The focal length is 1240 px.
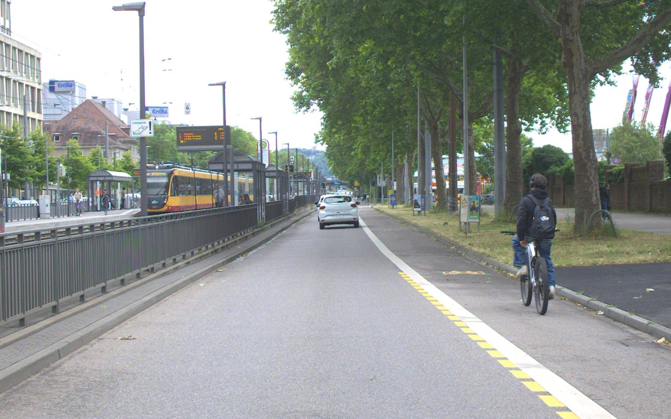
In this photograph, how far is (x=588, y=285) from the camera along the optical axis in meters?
20.0

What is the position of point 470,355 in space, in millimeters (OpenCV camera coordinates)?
(1330, 1431, 12188)

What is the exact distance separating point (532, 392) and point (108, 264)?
7877mm

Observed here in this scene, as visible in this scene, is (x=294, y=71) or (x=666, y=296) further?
(x=294, y=71)

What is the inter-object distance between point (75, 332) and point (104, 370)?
207 centimetres

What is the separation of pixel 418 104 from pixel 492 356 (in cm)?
6678

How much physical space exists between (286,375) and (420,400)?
173 centimetres

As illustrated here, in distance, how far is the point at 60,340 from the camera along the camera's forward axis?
12.1 meters

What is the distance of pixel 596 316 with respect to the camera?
1661cm

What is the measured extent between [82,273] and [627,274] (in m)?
11.1

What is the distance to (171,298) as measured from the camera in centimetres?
1754

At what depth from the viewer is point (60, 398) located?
9.31 m

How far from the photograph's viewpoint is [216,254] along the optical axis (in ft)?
92.5

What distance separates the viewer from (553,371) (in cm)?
1117

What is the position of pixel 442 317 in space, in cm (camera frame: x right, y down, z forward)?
(140, 140, 1617)

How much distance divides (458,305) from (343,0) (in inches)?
535

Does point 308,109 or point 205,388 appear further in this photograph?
point 308,109

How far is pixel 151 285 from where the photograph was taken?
1871cm

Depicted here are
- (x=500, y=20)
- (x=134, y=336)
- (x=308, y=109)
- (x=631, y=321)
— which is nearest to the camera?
(x=134, y=336)

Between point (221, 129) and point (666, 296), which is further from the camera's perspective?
point (221, 129)

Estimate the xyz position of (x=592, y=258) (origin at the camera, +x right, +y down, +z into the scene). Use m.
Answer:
(5.48, 1.04, 26.33)

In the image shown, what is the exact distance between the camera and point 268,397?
954 centimetres

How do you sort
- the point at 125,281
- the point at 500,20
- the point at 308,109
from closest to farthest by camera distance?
the point at 125,281 < the point at 500,20 < the point at 308,109
